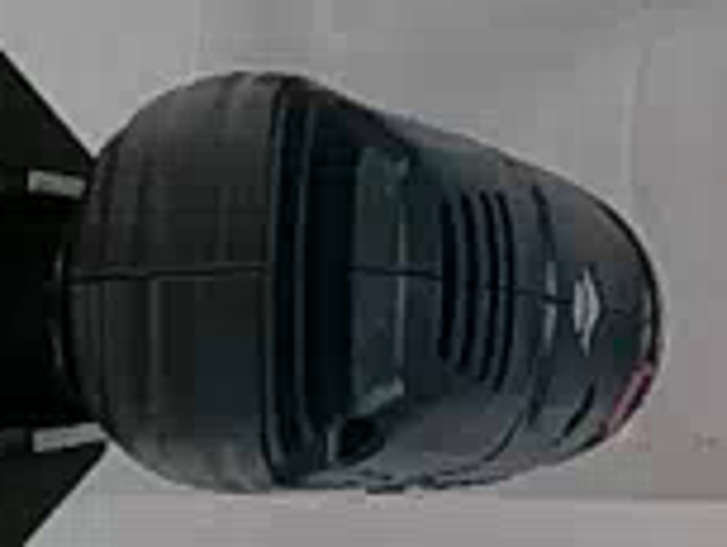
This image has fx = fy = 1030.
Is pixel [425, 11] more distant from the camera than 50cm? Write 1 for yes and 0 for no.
1
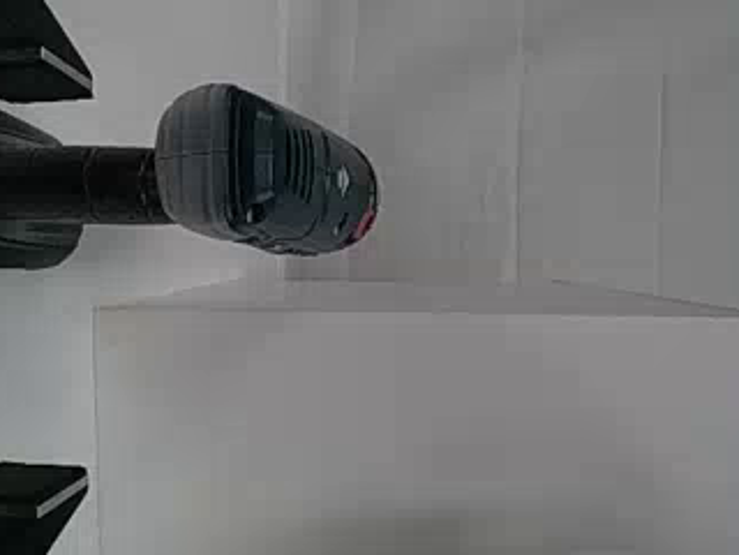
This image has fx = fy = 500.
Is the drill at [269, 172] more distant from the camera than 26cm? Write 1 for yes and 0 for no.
0
